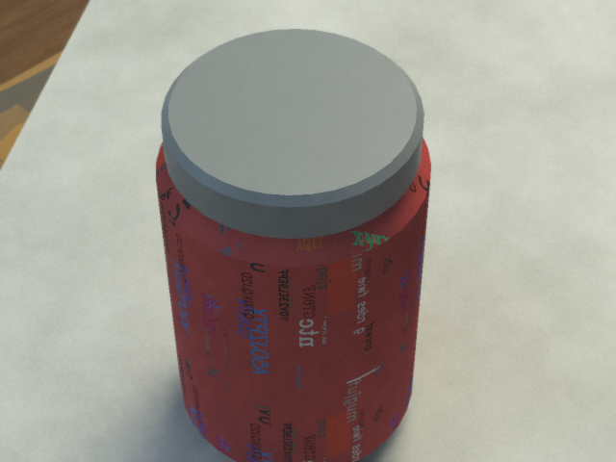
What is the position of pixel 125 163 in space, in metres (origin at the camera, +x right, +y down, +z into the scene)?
(-0.067, -0.025, 0.498)

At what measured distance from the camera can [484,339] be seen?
44.1 centimetres

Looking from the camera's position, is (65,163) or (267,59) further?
(65,163)

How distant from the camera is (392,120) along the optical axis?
1.108 feet

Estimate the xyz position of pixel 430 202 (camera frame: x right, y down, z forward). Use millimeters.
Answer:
(44, -10, 484)

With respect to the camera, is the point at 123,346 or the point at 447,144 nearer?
the point at 123,346

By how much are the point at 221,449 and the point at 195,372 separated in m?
0.03

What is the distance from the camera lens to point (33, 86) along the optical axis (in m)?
0.85

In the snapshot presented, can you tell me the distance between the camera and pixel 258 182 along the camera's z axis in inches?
12.72

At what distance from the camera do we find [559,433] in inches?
16.38

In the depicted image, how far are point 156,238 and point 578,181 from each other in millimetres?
154

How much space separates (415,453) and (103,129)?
0.18 m

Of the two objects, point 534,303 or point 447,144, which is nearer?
point 534,303

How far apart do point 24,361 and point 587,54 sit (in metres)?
0.25

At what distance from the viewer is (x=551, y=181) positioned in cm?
49.1

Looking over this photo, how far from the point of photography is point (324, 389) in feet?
1.21

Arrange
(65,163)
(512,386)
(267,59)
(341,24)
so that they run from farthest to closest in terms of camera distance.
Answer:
(341,24), (65,163), (512,386), (267,59)

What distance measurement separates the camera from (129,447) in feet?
1.36

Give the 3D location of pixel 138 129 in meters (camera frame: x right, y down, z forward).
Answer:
(-0.064, -0.038, 0.511)

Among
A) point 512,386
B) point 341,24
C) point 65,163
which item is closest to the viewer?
point 512,386

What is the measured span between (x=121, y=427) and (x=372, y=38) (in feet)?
0.68

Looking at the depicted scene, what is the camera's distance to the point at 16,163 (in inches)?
19.63
